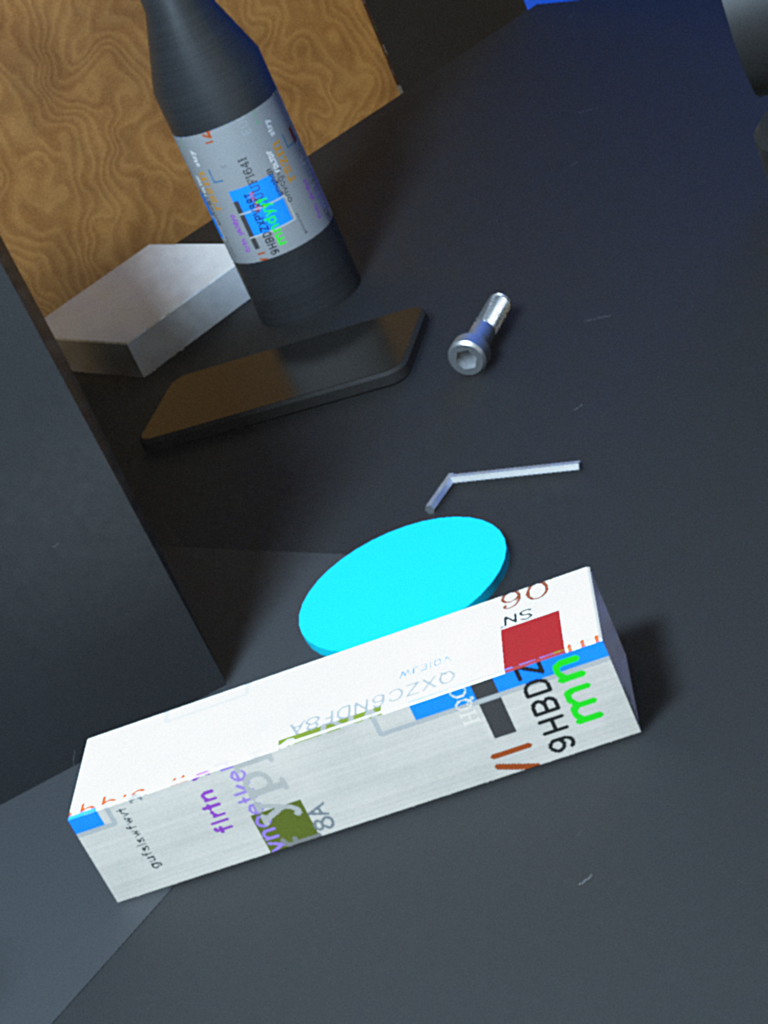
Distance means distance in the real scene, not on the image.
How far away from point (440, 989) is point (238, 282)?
616 mm

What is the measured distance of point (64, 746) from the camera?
717 mm

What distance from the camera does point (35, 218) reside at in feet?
4.706

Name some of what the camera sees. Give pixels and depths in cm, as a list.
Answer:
- hex key [498, 476]: 77.9 cm
- bolt [479, 338]: 87.3 cm

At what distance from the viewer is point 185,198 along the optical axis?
1.508m

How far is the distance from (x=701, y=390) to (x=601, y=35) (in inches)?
21.57

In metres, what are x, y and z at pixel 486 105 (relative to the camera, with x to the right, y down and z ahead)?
(0.066, -0.262, 1.227)

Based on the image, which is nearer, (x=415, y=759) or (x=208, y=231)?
(x=415, y=759)

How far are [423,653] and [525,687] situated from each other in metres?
0.041

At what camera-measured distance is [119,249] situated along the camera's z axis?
148.0 cm

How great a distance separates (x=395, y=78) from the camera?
407.1 centimetres

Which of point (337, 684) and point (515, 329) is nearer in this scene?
point (337, 684)

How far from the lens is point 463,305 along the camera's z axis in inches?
37.64

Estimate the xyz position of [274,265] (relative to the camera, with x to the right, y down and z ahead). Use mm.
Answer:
(-58, -131, 1010)

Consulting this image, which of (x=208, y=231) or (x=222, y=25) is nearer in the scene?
(x=222, y=25)

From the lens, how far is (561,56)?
125.3 cm

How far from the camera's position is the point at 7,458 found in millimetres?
671

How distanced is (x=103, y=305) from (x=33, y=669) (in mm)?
448
